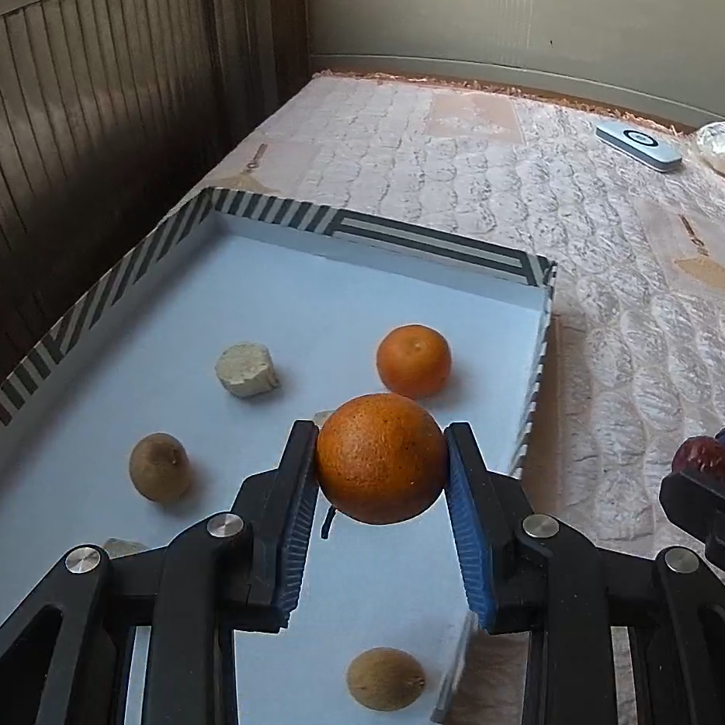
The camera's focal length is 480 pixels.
If the camera's near clipping plane were pushed steadily outward, which of the orange near x=378, y=449 or the round brown fruit near x=158, y=466 would get clipped first?
=> the orange
Would moving the gripper leftward in the image take it from the round brown fruit near x=158, y=466 toward the orange near x=378, y=449?
=> no
Splitting the image down the middle and listing items per half, on which half's list, left or right, does the round brown fruit near x=158, y=466 appear?
=> left
